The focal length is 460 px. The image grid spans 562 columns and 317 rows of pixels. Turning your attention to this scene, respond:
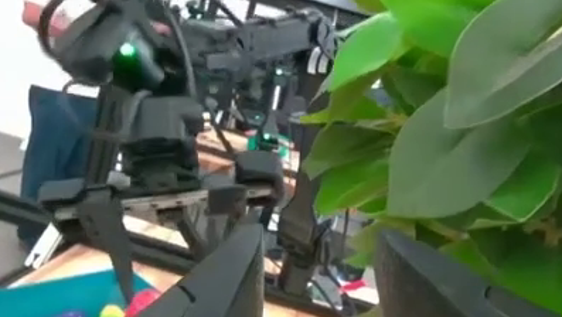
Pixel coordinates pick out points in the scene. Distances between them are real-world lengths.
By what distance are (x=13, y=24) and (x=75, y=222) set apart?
155.61 inches

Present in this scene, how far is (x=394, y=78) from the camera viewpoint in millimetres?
134

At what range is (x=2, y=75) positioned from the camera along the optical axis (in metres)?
3.698

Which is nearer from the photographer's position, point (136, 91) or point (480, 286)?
point (480, 286)

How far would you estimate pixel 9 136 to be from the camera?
385.9 cm

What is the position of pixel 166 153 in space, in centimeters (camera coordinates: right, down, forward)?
(-8.7, -0.4, 35.4)

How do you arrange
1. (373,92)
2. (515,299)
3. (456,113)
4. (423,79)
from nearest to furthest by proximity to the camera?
1. (515,299)
2. (456,113)
3. (423,79)
4. (373,92)

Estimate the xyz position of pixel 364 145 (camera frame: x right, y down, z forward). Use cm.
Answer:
(3.1, -0.5, 17.1)

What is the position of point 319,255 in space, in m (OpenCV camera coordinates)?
(0.061, 0.156, 0.742)

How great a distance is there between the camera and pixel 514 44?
9.4 centimetres

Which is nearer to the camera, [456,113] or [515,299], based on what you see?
[515,299]

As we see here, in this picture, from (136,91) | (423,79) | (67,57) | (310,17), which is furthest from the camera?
(310,17)

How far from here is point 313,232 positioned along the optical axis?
0.707 m

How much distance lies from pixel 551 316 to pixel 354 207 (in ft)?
0.285

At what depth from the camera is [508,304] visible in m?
0.069

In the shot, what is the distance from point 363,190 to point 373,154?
0.016 meters

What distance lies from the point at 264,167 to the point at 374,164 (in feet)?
0.698

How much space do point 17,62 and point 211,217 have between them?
157.51 inches

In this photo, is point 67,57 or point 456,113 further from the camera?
point 67,57

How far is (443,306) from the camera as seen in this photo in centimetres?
7.4

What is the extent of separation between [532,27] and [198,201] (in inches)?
11.57

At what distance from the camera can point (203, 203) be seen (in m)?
0.359

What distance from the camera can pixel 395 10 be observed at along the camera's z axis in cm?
11.7
